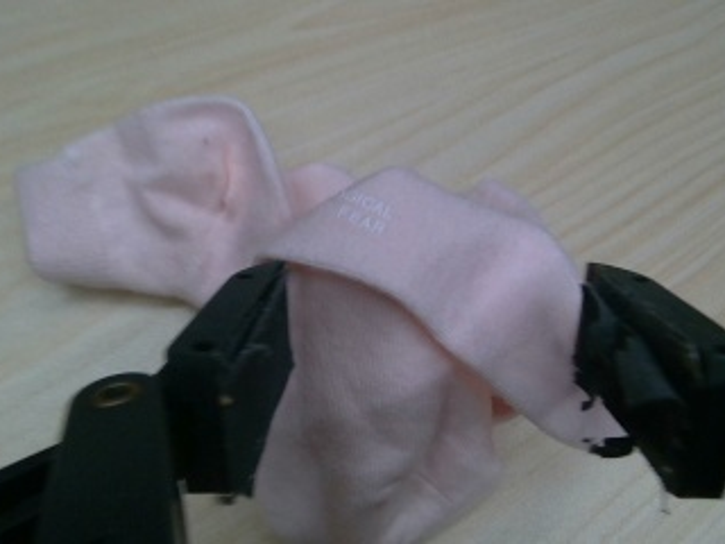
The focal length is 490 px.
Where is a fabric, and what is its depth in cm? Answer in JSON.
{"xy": [436, 295], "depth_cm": 9.3}
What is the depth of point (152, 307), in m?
0.144
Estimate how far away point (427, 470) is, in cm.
11.1
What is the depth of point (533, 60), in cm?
21.0
